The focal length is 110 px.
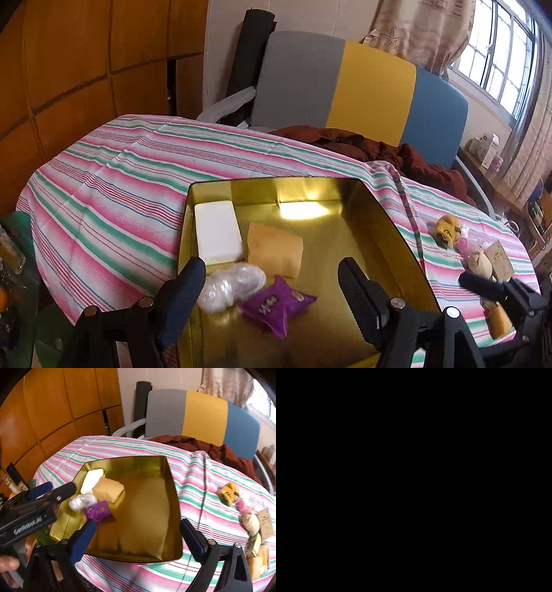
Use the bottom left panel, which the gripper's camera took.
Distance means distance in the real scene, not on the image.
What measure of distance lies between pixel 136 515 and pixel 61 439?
0.95m

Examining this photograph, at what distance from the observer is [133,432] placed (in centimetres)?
113.5

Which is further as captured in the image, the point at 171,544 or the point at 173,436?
the point at 173,436

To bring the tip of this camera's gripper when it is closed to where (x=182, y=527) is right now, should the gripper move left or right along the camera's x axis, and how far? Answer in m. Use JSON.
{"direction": "right", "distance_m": 0.045}

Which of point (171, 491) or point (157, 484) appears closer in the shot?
point (171, 491)

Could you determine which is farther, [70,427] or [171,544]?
[70,427]

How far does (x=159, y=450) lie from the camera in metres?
0.43

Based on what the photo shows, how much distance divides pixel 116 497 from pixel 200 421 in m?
0.89

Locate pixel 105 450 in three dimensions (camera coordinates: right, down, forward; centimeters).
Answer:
(-15.9, -18.8, 48.0)

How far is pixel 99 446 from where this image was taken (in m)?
0.52

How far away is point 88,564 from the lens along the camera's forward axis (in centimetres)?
16.8

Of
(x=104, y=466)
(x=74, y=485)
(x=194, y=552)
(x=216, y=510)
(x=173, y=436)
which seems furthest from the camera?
(x=173, y=436)

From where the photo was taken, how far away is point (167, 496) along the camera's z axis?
0.886 ft

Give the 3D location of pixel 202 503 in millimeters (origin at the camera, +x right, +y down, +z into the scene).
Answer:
(173, 40, 242)

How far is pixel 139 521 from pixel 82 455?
0.46 metres

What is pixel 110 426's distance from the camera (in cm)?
112.3

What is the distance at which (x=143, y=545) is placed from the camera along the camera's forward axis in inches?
7.75

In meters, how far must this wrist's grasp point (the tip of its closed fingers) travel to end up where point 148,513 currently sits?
0.12

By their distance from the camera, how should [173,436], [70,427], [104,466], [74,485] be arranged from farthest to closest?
[70,427] → [173,436] → [104,466] → [74,485]

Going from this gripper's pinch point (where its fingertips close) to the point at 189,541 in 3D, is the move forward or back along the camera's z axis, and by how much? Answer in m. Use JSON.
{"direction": "back", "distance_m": 0.051}

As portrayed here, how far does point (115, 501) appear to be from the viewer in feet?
0.91

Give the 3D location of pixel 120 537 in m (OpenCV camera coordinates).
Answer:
(-0.037, 0.106, 0.211)

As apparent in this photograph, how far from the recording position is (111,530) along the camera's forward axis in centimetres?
22.2

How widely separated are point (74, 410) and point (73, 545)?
110.3 cm

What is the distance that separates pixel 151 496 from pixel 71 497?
0.719 ft

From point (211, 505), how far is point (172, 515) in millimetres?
122

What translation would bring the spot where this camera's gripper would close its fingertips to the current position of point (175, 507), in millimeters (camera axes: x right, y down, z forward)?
(78, 2, 78)
